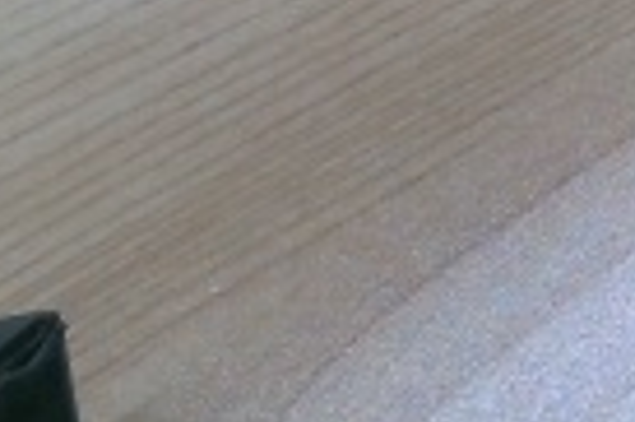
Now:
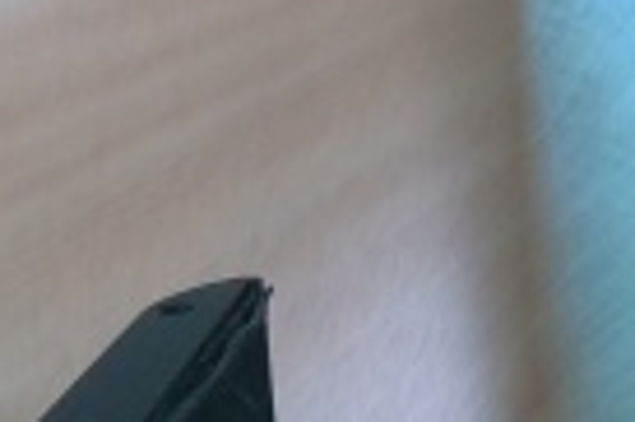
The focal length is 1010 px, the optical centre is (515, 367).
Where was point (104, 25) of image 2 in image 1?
out of view
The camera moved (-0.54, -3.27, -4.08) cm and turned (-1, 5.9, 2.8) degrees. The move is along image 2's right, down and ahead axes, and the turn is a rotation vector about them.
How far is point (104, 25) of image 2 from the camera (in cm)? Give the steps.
Match in image 1: out of view, so can't triangulate
Depth ≈ 17.4 cm
